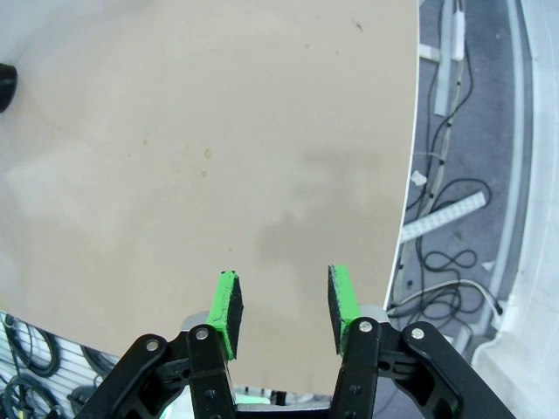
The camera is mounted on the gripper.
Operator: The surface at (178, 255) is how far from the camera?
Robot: 14.0 in.
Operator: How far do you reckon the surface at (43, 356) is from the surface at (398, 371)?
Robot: 31.8 in.
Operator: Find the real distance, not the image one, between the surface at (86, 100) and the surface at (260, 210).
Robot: 10.5 in.
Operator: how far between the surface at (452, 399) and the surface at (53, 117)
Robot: 19.0 in.
